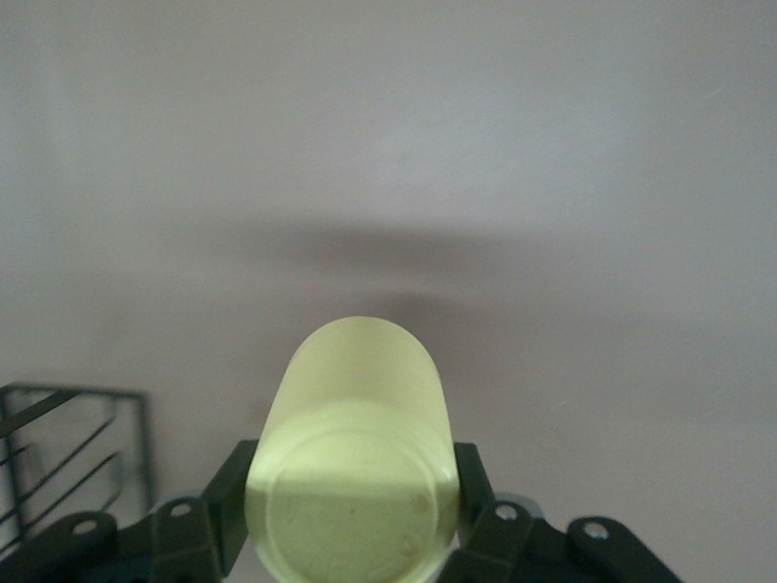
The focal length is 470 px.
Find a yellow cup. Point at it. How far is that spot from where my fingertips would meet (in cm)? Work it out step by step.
Where the fingertips would meet: pixel (360, 464), depth ≈ 16.4 cm
Yellow cup: pixel (352, 486), depth ≈ 11.9 cm
Forward = object depth - fingertip depth = 11.9 - 16.4 = -4.5 cm
Right of the fingertips ≈ 0.1 cm
Down from the fingertips ≈ -1.1 cm
Straight-line distance = √(forward² + right² + down²) = √((-4.5)² + 0.1² + (-1.1)²) = 4.6 cm
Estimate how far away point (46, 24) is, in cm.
34.4
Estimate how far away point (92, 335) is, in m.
0.39
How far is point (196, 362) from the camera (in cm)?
38.9
